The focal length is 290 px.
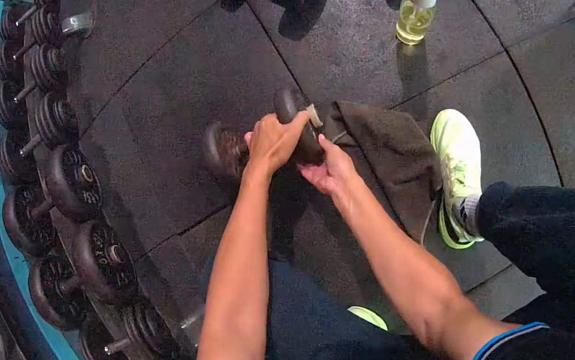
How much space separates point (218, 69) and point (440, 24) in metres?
0.549

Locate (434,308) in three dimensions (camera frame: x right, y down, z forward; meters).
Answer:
(0.175, 0.156, 0.287)

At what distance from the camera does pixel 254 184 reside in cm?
43.4

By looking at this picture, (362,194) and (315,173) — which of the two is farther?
(315,173)

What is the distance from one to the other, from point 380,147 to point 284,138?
237 mm

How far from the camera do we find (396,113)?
576 mm

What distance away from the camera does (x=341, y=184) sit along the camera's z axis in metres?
0.455

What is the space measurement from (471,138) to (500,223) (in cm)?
25.6

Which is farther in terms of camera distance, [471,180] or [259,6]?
[259,6]

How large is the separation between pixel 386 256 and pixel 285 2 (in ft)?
2.040

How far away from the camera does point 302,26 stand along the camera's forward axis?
0.611 meters

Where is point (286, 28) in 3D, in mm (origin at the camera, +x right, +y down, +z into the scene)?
(-11, -366, 621)

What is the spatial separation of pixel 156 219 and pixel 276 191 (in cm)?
31.1

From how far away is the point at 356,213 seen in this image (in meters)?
0.414

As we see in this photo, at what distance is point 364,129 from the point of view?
58.9 cm

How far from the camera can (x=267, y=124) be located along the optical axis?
485mm

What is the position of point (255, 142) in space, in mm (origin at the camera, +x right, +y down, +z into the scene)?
(-56, -64, 489)

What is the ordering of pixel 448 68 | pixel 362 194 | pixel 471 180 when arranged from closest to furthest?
1. pixel 362 194
2. pixel 471 180
3. pixel 448 68

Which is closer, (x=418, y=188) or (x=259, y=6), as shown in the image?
(x=418, y=188)

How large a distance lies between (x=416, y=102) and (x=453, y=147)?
0.137m

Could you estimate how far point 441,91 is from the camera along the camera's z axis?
552 mm

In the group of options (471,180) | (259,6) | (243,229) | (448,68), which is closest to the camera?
(243,229)

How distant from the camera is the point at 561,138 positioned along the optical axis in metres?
0.466
